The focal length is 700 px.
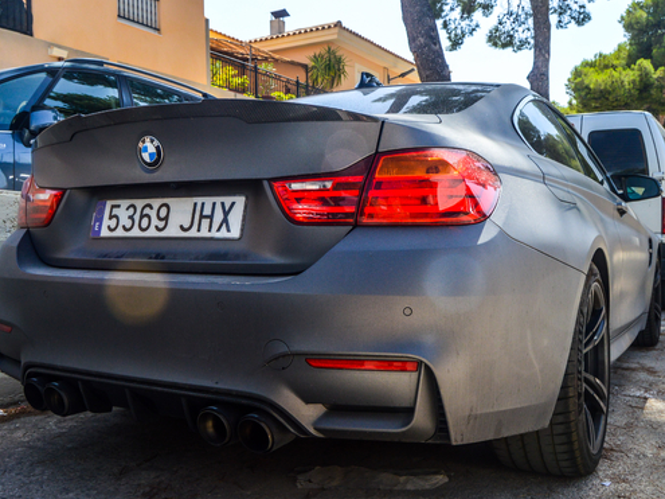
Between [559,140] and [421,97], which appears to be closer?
[421,97]

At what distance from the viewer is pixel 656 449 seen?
108 inches

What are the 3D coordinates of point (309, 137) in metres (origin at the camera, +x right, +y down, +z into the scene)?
(-0.06, -0.30, 1.90)

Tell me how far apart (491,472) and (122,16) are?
1642cm

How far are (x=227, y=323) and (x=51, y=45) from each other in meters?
14.1

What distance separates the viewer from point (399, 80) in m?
34.2

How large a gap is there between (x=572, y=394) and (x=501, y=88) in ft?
3.88

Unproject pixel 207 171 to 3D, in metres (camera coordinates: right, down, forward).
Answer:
(-0.36, -0.22, 2.01)

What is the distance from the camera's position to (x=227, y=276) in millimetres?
1947

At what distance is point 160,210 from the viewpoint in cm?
212

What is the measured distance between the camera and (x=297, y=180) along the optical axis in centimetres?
191

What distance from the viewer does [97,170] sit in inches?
87.7

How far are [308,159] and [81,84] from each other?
4.12 meters

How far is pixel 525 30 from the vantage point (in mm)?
18008

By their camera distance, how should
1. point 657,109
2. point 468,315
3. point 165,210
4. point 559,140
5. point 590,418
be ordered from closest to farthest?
point 468,315, point 165,210, point 590,418, point 559,140, point 657,109

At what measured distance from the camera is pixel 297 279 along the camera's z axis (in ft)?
6.02

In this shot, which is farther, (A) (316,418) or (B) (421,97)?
(B) (421,97)

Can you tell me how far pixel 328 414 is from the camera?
1837 mm

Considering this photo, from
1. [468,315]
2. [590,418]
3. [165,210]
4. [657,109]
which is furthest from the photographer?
[657,109]

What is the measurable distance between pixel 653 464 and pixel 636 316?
1.52 m

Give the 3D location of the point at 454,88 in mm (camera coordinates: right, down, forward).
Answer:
(476, -628, 2745)

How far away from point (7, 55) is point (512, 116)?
42.4 ft

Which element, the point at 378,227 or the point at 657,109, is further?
the point at 657,109
